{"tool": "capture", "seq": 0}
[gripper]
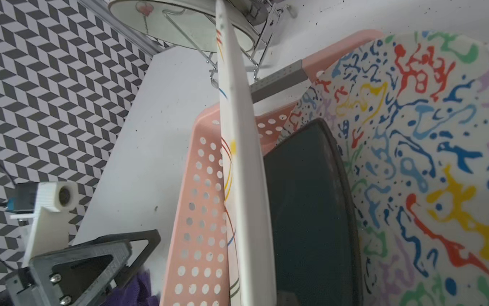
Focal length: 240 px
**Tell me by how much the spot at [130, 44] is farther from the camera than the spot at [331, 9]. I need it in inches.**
by 15.2 in

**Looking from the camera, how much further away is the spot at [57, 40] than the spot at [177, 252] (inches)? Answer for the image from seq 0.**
14.7 in behind.

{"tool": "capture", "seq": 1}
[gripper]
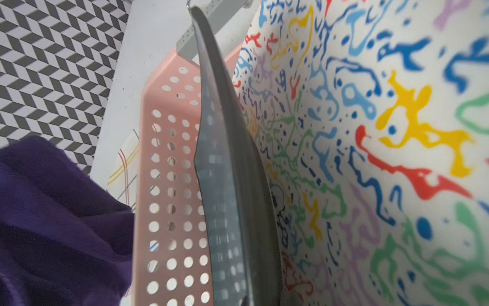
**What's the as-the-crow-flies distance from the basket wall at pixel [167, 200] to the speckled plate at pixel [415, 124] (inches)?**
roughly 7.7 in

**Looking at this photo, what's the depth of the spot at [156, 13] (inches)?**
Looks like 20.3 in.

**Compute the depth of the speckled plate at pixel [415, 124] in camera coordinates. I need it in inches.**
2.8 in or so.

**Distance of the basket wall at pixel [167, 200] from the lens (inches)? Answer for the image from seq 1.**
I'd estimate 8.6 in.

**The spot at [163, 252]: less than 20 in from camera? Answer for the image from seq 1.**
yep

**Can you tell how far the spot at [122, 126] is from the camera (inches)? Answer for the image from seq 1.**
I'd say 20.7 in.

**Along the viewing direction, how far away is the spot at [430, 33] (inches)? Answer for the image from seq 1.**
2.5 in.

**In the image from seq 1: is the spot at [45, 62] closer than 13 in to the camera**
nope

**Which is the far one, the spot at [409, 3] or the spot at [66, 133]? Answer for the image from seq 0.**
I think the spot at [66, 133].

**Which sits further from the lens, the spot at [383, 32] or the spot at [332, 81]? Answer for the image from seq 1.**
The spot at [332, 81] is further away.

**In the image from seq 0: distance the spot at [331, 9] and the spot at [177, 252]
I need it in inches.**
roughly 13.7 in

